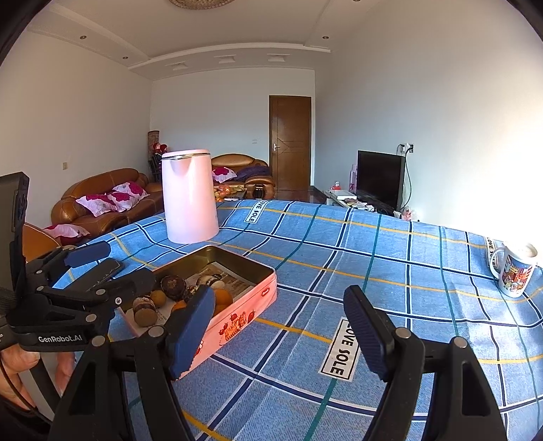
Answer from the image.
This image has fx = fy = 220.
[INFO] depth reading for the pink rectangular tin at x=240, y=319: 9 in
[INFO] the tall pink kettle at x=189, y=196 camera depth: 18 in
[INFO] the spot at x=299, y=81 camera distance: 152 in
